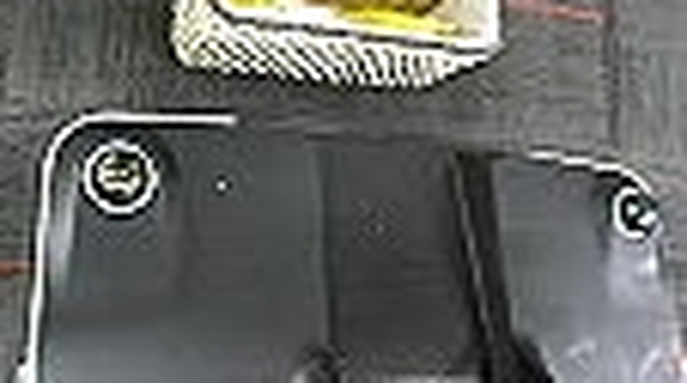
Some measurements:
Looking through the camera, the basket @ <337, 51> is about 0.686 m away.
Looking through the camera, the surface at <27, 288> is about 0.592 m away.
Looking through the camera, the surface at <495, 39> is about 0.728 m away.
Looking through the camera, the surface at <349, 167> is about 0.558 m away.
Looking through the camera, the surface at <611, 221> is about 0.631 m away.
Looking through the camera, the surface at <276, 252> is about 0.460 m away.
